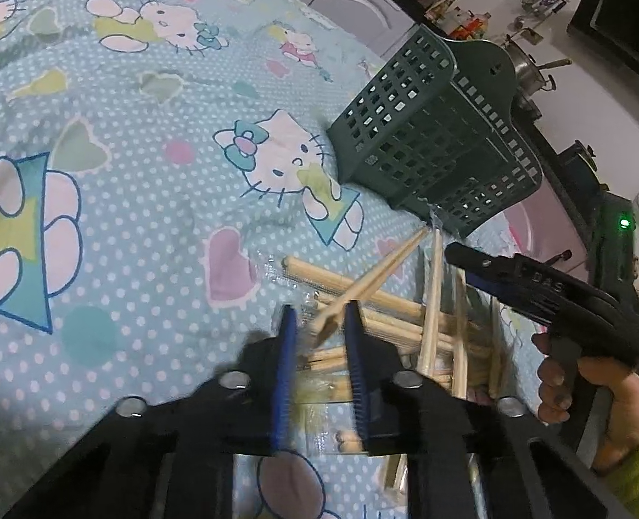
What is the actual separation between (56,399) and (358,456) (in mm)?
123

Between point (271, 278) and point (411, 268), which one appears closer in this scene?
point (271, 278)

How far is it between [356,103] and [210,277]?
0.195 metres

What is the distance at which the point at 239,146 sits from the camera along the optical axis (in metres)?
0.185

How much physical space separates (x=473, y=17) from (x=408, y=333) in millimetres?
1843

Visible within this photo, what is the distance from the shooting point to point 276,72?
26.8cm

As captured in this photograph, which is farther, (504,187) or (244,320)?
(504,187)

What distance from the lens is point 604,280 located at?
0.536 feet

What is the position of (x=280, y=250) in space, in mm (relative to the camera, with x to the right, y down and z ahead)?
(-19, -4, 166)

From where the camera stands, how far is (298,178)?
205 mm

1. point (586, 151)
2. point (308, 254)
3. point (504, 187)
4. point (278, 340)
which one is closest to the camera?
point (278, 340)

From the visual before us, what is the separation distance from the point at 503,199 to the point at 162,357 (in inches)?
12.36

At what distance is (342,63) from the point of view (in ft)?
1.327

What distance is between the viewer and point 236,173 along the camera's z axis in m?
0.172

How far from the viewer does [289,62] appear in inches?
11.75

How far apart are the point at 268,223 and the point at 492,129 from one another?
0.177 metres

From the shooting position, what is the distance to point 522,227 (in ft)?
2.221

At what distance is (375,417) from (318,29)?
54.4 cm

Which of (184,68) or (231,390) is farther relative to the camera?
(184,68)

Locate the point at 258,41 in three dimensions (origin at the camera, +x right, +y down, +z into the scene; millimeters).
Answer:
(-61, -215, 282)

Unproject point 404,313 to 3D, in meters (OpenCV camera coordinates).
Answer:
(0.052, 0.034, 0.202)

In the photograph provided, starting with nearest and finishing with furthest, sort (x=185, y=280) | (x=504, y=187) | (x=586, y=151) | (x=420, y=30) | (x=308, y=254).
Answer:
(x=185, y=280) → (x=308, y=254) → (x=420, y=30) → (x=504, y=187) → (x=586, y=151)

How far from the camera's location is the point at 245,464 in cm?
10.2
